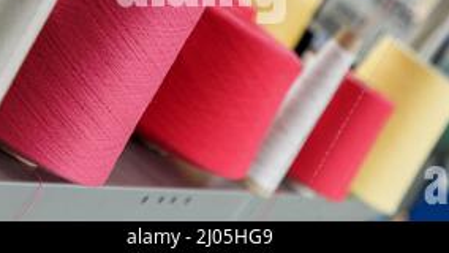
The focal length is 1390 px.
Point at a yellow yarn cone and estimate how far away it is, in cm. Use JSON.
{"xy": [405, 124], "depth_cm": 159.1}
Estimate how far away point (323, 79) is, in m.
1.306
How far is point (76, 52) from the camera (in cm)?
92.3
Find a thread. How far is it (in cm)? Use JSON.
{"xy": [92, 45], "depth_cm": 92.8}
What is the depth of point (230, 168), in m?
1.207
